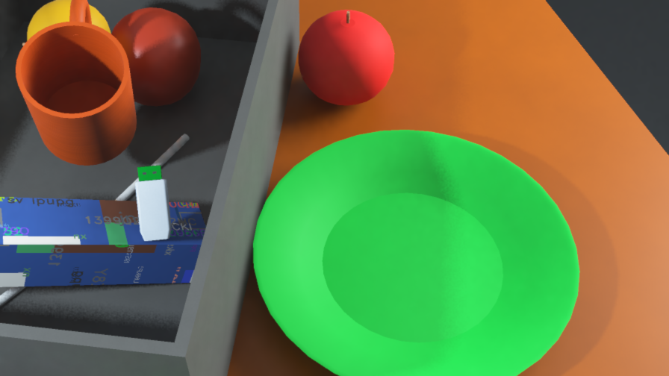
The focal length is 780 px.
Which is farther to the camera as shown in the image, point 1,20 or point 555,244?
point 1,20

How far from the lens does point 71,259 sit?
477 mm

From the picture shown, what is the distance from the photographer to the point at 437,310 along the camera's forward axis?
1.726 feet

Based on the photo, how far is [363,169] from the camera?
0.595 m

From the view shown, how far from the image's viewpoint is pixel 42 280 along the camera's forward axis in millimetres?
480

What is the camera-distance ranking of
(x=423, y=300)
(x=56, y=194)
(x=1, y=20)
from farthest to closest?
(x=1, y=20)
(x=56, y=194)
(x=423, y=300)

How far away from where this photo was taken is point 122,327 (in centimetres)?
51.3

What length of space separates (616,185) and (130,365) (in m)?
0.399

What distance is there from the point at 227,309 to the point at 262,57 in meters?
0.166

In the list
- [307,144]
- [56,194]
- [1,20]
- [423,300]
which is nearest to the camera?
[423,300]

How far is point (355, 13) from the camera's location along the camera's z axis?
0.624 meters

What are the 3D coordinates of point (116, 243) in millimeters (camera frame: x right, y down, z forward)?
(-134, 34, 482)

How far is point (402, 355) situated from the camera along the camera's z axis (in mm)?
499

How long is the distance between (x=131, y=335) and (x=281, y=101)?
0.222 meters

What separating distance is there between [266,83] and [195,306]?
19.7 centimetres

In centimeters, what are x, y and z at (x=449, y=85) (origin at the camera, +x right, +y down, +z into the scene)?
(9.9, -8.9, 67.7)

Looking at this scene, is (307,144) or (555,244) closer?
(555,244)

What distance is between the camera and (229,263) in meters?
0.465

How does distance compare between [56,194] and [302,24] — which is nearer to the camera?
[56,194]

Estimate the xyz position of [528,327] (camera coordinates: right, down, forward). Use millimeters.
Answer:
(125, 91, 506)

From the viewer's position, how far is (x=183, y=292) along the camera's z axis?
53.2 centimetres

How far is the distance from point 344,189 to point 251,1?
19.7cm

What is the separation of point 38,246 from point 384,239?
234 mm
